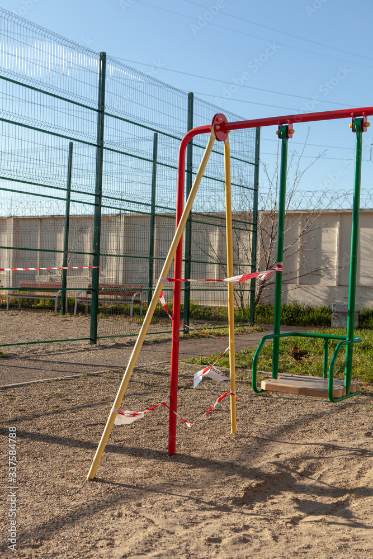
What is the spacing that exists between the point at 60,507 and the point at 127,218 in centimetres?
994

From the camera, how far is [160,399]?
15.9 feet

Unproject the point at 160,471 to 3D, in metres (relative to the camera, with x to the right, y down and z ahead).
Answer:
(-0.16, 1.17, 3.14)

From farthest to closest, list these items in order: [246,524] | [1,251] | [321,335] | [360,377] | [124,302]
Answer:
[1,251] > [124,302] > [360,377] > [321,335] > [246,524]

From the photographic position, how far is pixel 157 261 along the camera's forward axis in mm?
11883

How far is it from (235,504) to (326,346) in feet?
5.24

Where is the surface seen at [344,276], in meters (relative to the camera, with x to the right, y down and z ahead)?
(3.81, -0.06, 12.41)

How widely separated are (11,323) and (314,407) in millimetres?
7556

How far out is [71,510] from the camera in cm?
256

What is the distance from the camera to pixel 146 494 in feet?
9.16

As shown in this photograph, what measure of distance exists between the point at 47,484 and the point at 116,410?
55 cm

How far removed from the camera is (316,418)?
14.5 ft

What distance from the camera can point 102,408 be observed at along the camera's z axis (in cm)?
451

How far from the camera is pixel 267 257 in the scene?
1281 centimetres

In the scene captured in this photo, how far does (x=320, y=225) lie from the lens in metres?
12.7

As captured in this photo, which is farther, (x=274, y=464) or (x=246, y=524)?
(x=274, y=464)

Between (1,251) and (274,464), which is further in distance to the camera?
(1,251)

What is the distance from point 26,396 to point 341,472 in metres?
2.93

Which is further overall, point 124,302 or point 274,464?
point 124,302

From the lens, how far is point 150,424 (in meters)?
4.12

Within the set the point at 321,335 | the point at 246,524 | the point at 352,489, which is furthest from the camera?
the point at 321,335

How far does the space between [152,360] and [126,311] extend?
2.76 meters

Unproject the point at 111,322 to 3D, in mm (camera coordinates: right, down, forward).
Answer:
(-1244, 719, 8570)
